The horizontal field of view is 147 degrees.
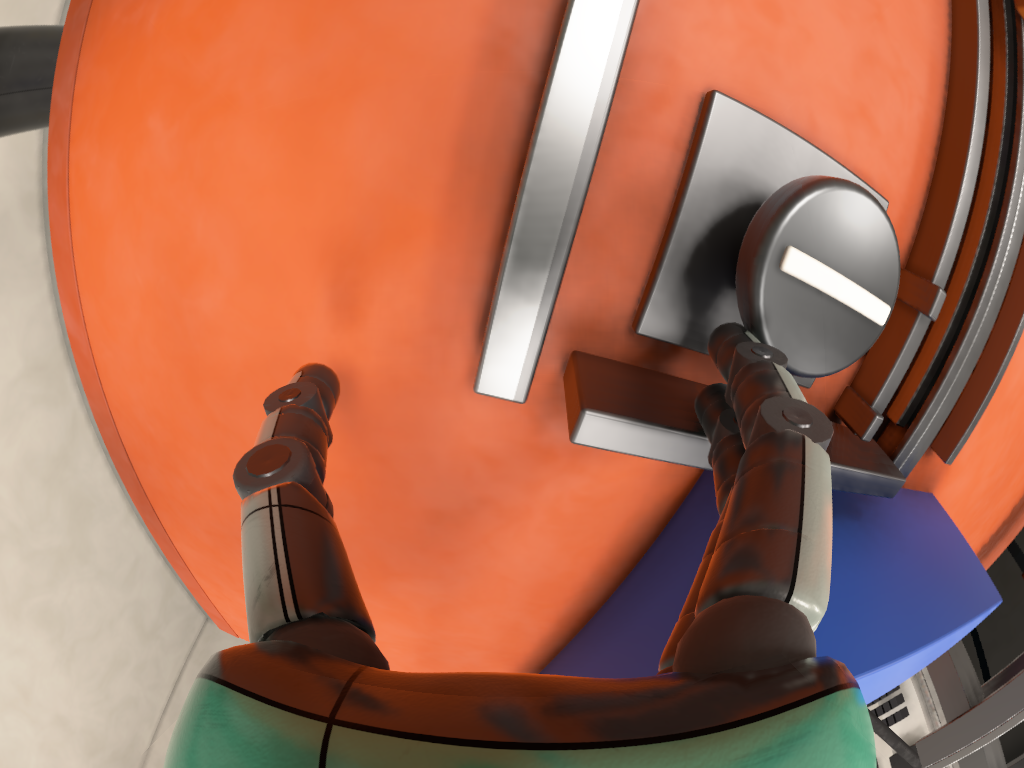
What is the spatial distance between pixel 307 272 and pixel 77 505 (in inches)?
109.29

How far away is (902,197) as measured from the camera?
10.8 centimetres

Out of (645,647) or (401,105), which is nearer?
(401,105)

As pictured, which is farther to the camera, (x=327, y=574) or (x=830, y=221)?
(x=830, y=221)

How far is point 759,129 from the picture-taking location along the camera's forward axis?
10.3 cm

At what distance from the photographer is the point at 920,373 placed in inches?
5.61

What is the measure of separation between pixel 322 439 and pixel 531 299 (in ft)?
0.25

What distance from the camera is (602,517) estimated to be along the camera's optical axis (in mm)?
212

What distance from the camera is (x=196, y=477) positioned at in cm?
22.9

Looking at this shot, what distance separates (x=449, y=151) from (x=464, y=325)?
0.07 meters

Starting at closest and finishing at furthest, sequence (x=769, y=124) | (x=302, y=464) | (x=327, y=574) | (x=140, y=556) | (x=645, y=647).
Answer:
(x=327, y=574) < (x=302, y=464) < (x=769, y=124) < (x=645, y=647) < (x=140, y=556)

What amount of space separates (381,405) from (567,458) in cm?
9.3

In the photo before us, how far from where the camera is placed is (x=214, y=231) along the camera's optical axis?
139 millimetres

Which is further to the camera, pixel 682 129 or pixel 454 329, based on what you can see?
pixel 454 329

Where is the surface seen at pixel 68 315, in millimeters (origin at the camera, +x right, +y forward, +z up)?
(-334, 161, 52)

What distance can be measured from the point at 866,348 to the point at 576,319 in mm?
116

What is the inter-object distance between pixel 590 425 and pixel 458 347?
6.7cm

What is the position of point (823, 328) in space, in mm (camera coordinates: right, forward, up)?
(102, 102, 18)

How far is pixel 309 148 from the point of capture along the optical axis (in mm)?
123

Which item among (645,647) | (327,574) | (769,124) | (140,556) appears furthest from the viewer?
(140,556)

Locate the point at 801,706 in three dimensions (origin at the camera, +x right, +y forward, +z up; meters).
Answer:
(0.025, 0.020, -0.028)

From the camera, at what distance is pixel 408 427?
18.7cm

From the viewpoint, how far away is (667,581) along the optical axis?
0.19 metres
